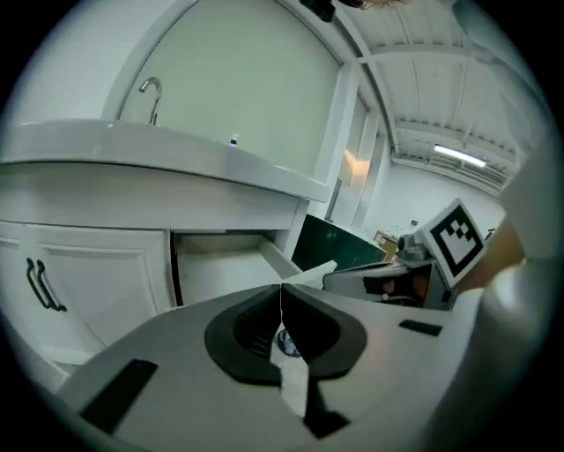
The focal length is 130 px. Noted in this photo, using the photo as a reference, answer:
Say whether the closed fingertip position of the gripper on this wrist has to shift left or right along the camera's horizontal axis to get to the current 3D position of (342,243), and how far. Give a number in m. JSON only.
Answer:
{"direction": "right", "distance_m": 0.217}

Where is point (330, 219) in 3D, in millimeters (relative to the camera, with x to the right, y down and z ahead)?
(809, -78, 2078)

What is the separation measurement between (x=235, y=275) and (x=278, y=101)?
108.2 centimetres

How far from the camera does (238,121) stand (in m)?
0.654

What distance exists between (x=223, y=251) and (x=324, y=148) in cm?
127.9

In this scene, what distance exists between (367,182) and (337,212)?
1027mm

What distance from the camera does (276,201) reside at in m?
0.292

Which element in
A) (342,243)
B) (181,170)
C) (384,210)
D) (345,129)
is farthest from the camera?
(384,210)

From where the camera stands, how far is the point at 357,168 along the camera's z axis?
1769 millimetres

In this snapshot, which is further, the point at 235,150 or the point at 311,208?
the point at 311,208

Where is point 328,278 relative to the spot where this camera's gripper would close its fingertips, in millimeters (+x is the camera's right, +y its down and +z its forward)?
(56, 19, 54)

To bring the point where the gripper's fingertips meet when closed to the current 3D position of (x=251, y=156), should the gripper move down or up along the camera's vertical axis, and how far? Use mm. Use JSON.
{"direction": "up", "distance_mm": 152}

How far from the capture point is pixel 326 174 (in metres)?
1.162

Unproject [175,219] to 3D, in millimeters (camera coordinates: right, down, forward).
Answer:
(-160, -7, 174)

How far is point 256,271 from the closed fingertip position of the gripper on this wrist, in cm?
24.5

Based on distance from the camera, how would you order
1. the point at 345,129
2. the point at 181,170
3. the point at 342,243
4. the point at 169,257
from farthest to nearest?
the point at 345,129 → the point at 342,243 → the point at 169,257 → the point at 181,170

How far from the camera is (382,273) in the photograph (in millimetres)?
117

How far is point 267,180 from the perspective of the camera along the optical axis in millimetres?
213

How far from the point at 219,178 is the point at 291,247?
27.8 cm

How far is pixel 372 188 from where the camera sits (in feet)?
7.223

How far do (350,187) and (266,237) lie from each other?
192.2cm

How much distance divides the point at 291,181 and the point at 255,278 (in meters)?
0.240

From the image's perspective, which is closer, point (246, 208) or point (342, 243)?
point (246, 208)

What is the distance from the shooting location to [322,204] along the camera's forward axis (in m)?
1.248

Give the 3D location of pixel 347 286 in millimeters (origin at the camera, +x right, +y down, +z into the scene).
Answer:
(83, 76, 144)

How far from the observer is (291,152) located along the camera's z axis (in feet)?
3.222

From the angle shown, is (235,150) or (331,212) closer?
(235,150)
